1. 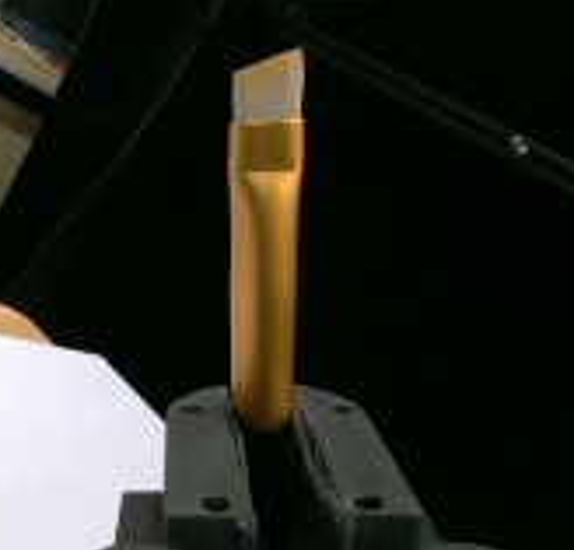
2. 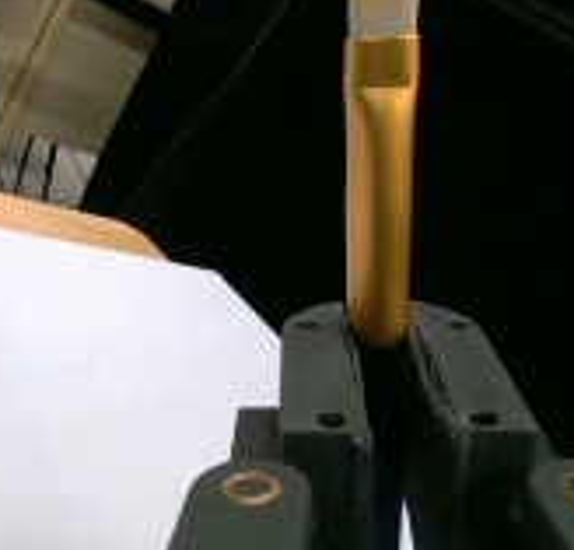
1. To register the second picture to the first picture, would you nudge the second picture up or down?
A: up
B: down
B: down
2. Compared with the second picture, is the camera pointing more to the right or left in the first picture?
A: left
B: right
B: right
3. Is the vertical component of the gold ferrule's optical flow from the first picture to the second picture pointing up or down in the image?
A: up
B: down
A: up
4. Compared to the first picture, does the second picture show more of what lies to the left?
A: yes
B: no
A: yes
